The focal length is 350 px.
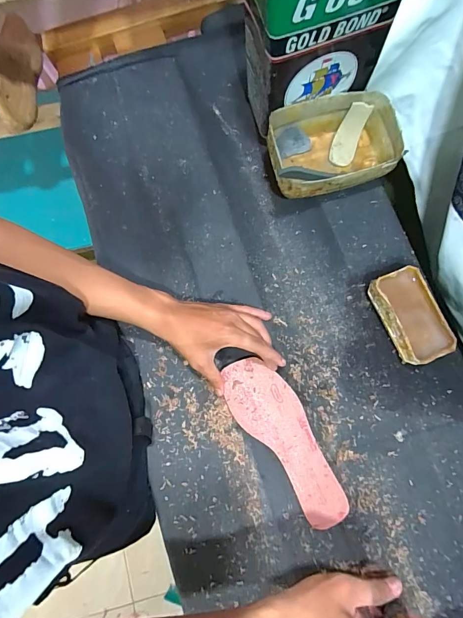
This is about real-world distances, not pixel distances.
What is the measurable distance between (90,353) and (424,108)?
71.7 centimetres

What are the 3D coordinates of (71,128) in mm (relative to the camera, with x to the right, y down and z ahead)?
(-271, -305, 588)

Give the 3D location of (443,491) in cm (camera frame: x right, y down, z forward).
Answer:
(28.0, 24.0, 46.7)

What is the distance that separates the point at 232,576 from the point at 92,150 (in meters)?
0.658

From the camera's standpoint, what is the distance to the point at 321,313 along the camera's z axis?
0.536 meters

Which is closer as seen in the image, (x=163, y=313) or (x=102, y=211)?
(x=163, y=313)

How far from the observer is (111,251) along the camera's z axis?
1.760ft

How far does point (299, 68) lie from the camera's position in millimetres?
438

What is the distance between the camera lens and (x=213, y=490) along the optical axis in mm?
471

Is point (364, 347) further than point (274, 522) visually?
Yes

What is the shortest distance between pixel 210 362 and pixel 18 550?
0.270 m

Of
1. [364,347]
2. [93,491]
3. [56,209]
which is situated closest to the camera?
[93,491]

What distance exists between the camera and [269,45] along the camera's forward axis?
40.6 cm

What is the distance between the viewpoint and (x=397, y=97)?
0.646 m

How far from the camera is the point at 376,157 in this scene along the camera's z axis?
21.43 inches

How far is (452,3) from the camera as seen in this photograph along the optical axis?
0.512 metres

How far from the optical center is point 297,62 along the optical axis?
0.427 meters

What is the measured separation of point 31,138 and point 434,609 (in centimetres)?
114.7

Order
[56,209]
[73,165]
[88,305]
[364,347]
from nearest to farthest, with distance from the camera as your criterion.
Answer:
[88,305] < [364,347] < [73,165] < [56,209]

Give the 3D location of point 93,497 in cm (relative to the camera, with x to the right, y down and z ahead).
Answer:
(-12.2, 16.6, 31.0)

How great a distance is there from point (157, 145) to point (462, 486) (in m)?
0.666

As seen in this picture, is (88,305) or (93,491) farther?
(88,305)

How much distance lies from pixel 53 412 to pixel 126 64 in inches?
23.68
